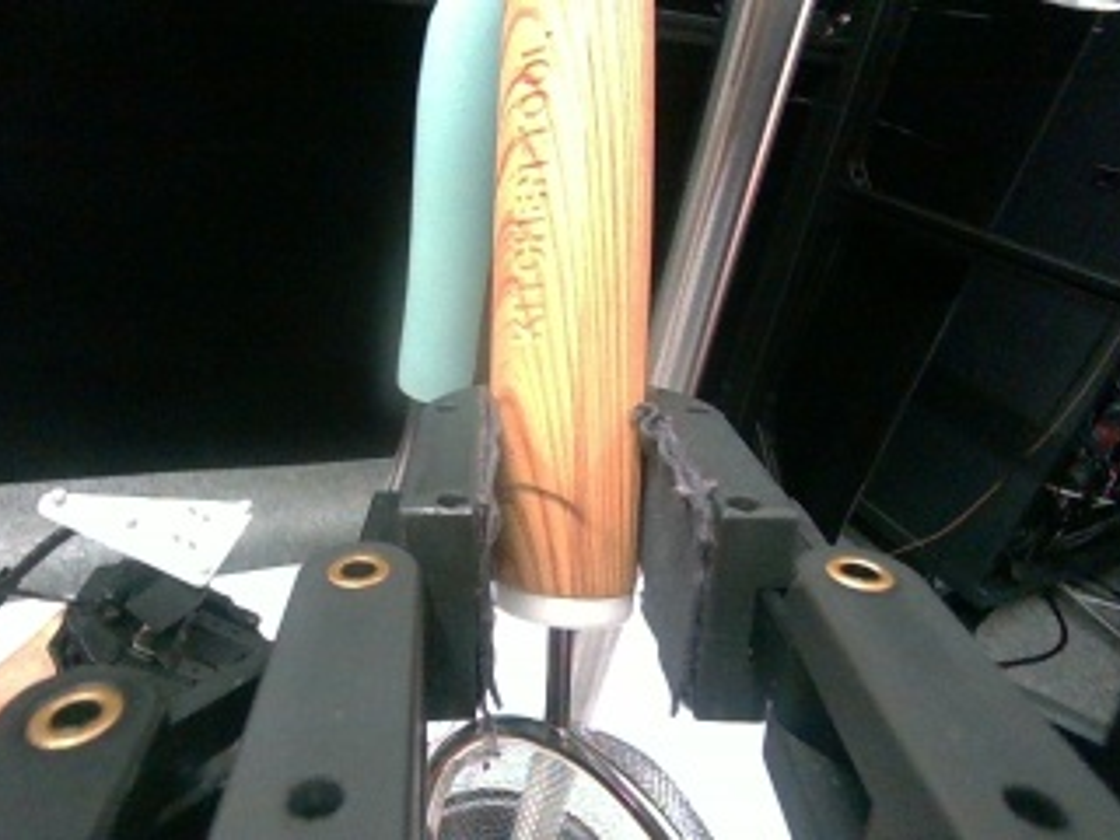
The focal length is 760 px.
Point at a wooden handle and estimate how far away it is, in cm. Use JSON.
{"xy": [575, 148], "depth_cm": 10.4}
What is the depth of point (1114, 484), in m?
1.542
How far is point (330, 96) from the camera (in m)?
1.068
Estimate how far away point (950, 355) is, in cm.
141.3
